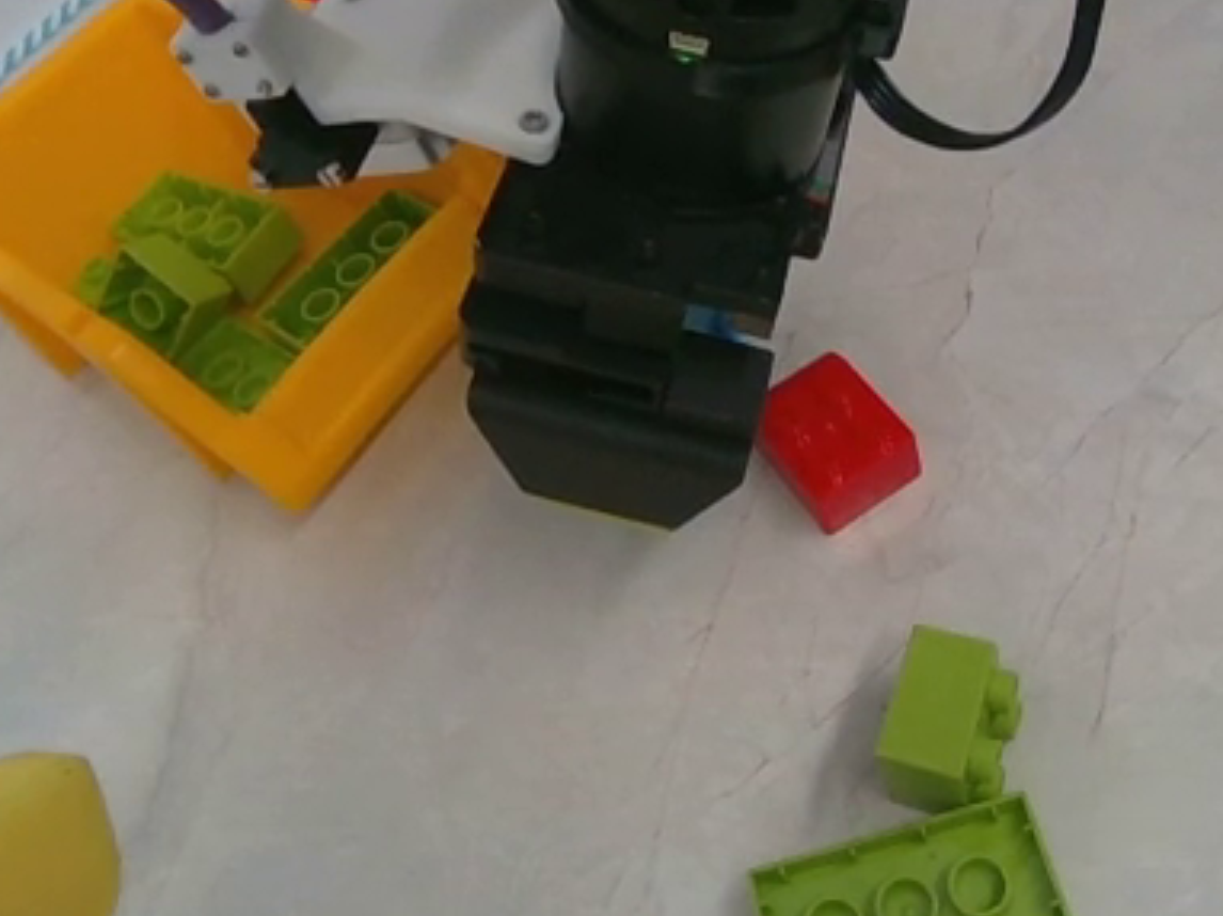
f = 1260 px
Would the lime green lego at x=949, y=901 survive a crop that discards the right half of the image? No
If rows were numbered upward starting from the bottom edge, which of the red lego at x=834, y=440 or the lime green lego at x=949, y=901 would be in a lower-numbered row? The lime green lego
